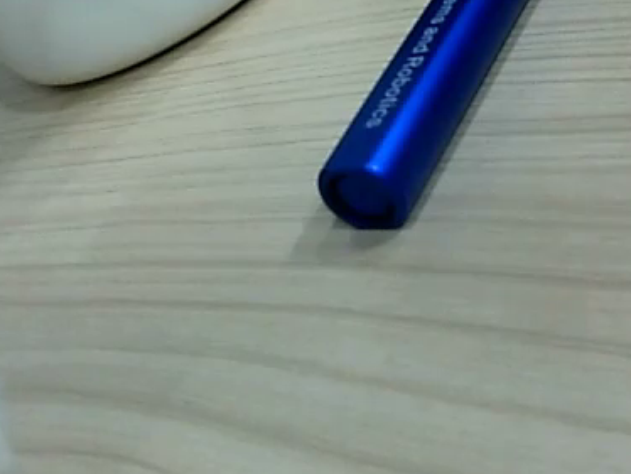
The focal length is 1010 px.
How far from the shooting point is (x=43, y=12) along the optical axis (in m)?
0.18

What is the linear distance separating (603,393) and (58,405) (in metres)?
0.07

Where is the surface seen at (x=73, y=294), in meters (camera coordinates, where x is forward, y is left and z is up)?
(0.143, 0.036, -0.008)

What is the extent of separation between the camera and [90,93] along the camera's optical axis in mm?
199

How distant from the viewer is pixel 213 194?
0.478 ft

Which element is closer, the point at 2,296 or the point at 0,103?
the point at 2,296

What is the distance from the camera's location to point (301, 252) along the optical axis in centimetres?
12.6

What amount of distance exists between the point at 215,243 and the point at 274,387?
0.03 m

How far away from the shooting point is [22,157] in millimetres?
191

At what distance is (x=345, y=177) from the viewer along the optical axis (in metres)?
0.12

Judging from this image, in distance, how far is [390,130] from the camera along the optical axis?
11.8 centimetres

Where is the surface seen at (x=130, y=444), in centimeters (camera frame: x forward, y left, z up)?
(11.4, 2.2, -2.4)

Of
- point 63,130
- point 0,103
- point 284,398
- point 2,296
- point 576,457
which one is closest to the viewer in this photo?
point 576,457

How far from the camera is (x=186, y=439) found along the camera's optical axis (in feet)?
0.36

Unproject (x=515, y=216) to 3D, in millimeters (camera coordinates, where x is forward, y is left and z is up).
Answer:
(113, -23, 2)

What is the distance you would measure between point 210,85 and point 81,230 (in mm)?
36

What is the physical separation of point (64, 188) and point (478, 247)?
8.7 cm

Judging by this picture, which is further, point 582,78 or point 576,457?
point 582,78

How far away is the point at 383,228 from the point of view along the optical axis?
0.399ft

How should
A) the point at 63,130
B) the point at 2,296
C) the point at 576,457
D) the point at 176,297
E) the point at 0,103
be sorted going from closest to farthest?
the point at 576,457
the point at 176,297
the point at 2,296
the point at 63,130
the point at 0,103

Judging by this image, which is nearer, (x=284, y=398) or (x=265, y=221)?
(x=284, y=398)

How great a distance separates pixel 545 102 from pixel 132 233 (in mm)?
63
